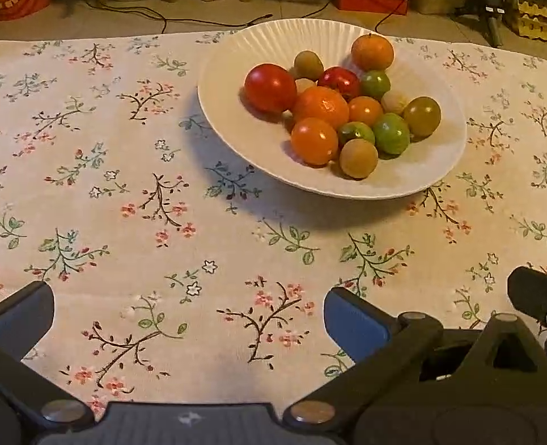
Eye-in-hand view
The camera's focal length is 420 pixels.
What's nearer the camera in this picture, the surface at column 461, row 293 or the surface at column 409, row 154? surface at column 461, row 293
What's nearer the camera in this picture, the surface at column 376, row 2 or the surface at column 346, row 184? surface at column 346, row 184
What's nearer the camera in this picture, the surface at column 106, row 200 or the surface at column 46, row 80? surface at column 106, row 200
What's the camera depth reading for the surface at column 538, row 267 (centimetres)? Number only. 26.6
